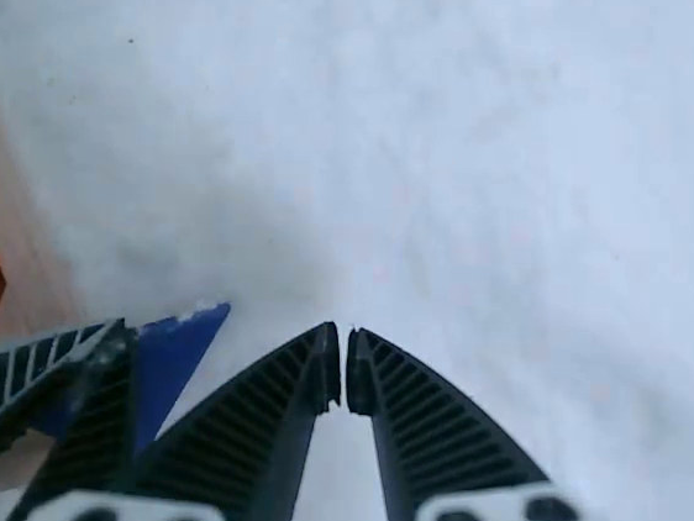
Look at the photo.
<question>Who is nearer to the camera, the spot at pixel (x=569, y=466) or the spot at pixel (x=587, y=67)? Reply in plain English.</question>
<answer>The spot at pixel (x=587, y=67), it seems.</answer>
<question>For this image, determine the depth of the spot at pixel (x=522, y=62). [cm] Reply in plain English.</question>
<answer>It's about 14.6 cm away.</answer>
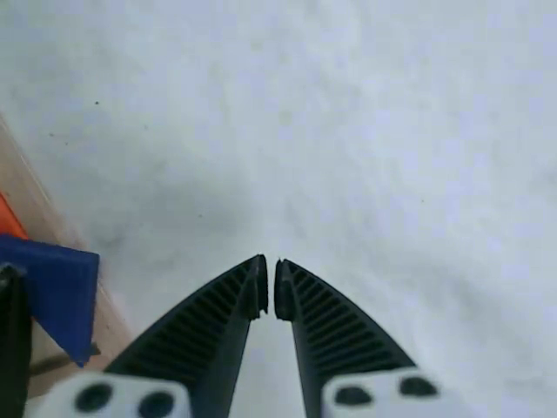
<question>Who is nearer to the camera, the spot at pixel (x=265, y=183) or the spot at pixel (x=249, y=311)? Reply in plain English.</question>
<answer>The spot at pixel (x=249, y=311), it seems.</answer>
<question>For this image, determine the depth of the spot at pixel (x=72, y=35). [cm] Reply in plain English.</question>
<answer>It's about 14.4 cm away.</answer>
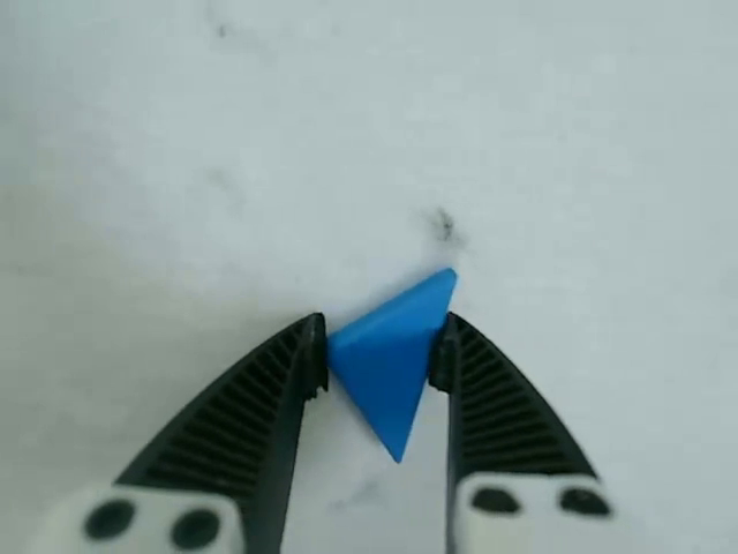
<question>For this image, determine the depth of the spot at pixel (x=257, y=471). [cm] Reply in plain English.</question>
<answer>It's about 8.8 cm away.</answer>
